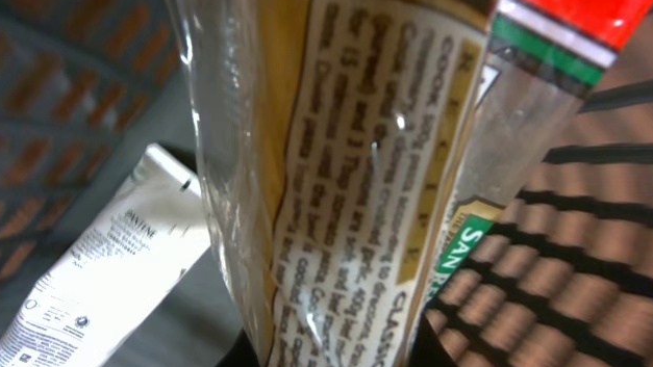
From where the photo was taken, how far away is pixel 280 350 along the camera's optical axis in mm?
60

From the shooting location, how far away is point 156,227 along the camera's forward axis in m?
0.188

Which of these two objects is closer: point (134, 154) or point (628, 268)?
point (628, 268)

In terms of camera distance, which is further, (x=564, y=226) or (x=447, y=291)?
(x=447, y=291)

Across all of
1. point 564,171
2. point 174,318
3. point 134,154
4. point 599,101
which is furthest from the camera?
point 174,318

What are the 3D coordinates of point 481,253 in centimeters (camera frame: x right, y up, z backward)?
(10.4, -4.7, -22.5)

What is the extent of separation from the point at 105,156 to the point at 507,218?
0.257 metres

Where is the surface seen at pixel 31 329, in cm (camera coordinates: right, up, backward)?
(-15.6, -7.7, -17.8)

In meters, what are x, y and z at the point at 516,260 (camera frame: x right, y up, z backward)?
(0.113, -0.046, -0.200)

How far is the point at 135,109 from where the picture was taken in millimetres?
198

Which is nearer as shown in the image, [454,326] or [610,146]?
[610,146]

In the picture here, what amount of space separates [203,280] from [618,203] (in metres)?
0.238

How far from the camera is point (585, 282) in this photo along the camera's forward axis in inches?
6.33

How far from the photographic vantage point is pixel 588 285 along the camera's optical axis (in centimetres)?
15.9

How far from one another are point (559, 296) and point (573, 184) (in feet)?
0.193

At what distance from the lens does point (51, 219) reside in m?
0.205

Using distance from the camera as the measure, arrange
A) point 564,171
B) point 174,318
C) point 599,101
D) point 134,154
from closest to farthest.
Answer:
1. point 599,101
2. point 564,171
3. point 134,154
4. point 174,318

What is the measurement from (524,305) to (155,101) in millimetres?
242

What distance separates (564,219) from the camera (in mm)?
183

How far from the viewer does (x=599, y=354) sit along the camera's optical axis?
0.465ft

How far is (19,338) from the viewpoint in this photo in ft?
0.585

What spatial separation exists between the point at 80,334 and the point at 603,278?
26.9 centimetres

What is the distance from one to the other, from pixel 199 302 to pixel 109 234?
0.257 ft
